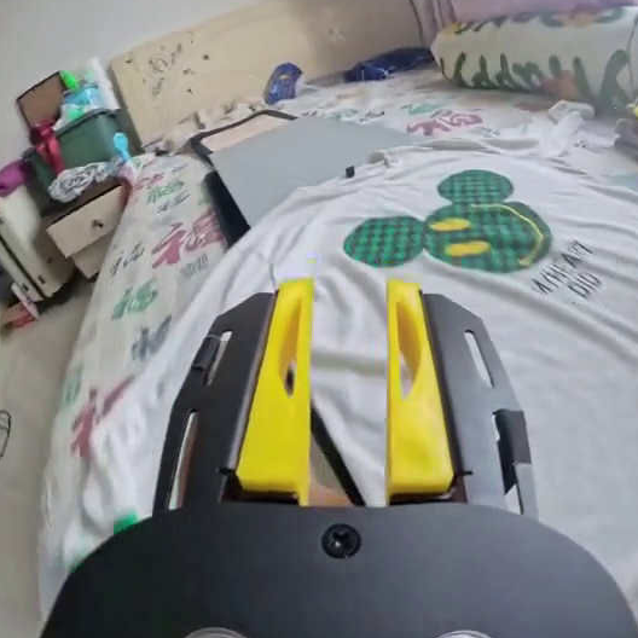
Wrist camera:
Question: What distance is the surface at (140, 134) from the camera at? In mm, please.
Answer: around 2266 millimeters

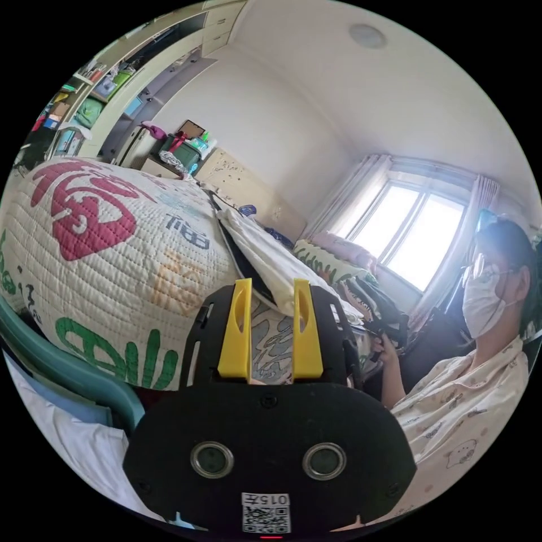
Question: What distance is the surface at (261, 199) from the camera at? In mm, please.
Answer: around 3226 millimeters

